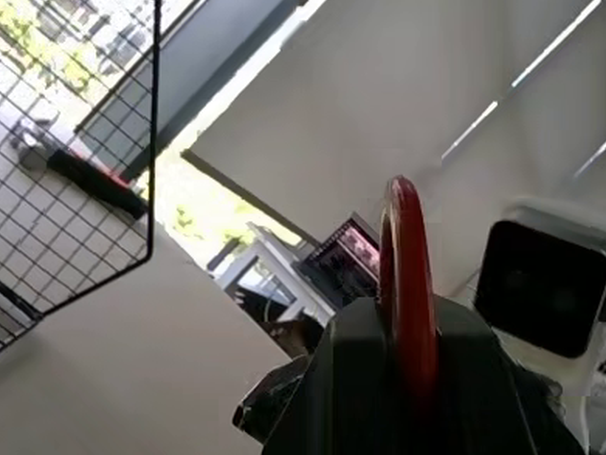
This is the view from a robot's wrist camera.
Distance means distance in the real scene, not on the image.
The spot at pixel (378,328) and the spot at pixel (599,335) are 15.0 cm apart.
The spot at pixel (79,378) and the spot at pixel (450,318) are 29.0 cm apart.
The spot at pixel (434,369) and the spot at pixel (501,392) are 0.8 cm apart.
Of the spot at pixel (378,328) and the spot at pixel (510,336), the lower depth value goes to the spot at pixel (378,328).
Measured from the camera, the farther of the spot at pixel (79,378) and the spot at pixel (434,369) is the spot at pixel (79,378).
The camera's distance to the spot at pixel (599,335) is greater than its distance to the spot at pixel (450,318) by 11.8 cm.
Along the camera's viewing axis, the spot at pixel (501,392) is 6.6 cm out.
